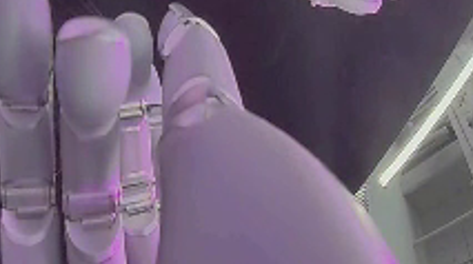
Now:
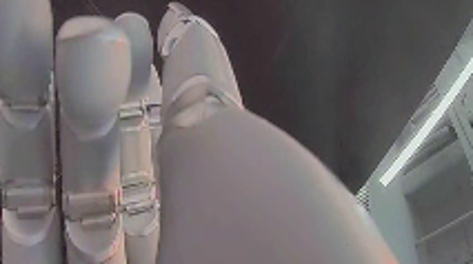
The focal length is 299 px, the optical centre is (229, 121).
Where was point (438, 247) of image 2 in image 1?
[437, 247]
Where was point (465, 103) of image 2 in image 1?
[464, 103]
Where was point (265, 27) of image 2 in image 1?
[264, 26]
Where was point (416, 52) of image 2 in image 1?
[415, 52]
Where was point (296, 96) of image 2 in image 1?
[295, 95]
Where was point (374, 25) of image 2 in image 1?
[373, 25]
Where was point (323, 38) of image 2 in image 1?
[322, 38]
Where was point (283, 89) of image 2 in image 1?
[281, 89]
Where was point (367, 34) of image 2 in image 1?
[366, 33]
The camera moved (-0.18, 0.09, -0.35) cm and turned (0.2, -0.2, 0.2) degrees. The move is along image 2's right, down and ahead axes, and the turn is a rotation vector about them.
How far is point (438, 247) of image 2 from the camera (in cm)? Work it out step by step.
Match in image 1: (437, 247)
Lens distortion: too large to triangulate
Depth by eye ≈ 240.3 cm
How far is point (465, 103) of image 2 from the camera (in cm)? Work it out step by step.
Match in image 1: (464, 103)
Lens distortion: too large to triangulate
Depth by eye ≈ 257.4 cm
